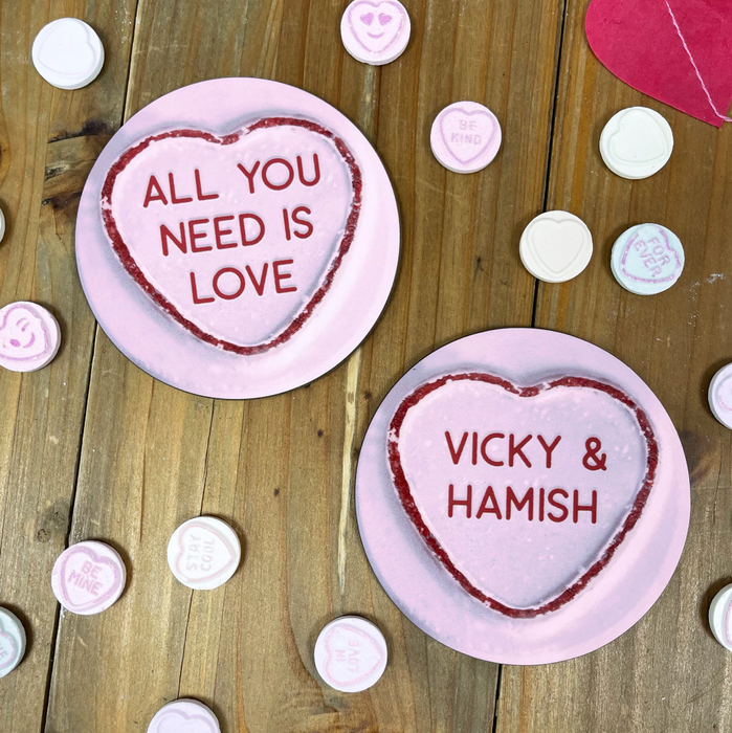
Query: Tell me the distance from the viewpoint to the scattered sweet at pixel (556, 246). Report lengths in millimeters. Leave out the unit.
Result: 229
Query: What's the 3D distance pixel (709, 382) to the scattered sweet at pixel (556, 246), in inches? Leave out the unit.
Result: 2.2
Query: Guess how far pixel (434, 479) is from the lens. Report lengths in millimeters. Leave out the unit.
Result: 225
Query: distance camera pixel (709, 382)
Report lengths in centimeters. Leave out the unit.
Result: 23.2
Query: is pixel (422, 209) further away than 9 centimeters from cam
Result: Yes.
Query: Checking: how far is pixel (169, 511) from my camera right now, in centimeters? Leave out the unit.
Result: 23.2
